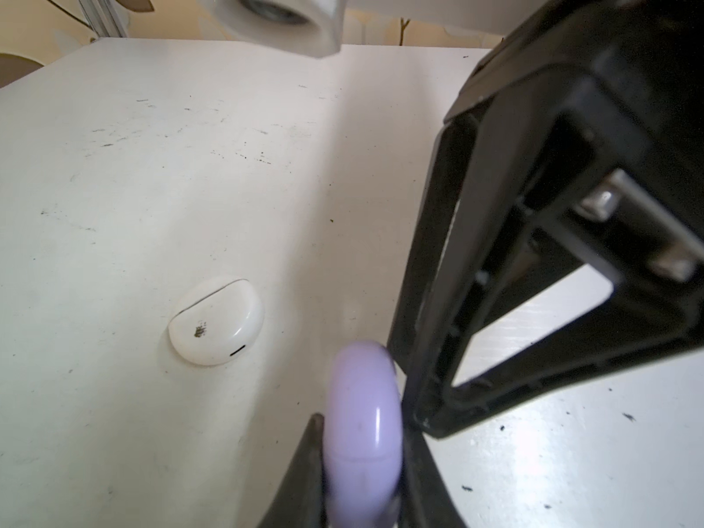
Q: Which one is more distant from the lens: point (146, 76) or the desk located at (124, 184)?
A: point (146, 76)
Q: Please tell me the depth of the lavender case located at (363, 402) as seen from the camera.
A: about 7.4 centimetres
Q: Range to the white case located at (215, 320)?
A: about 15.9 centimetres
Q: What distance separates point (427, 460) from the camera?
A: about 7.3 centimetres
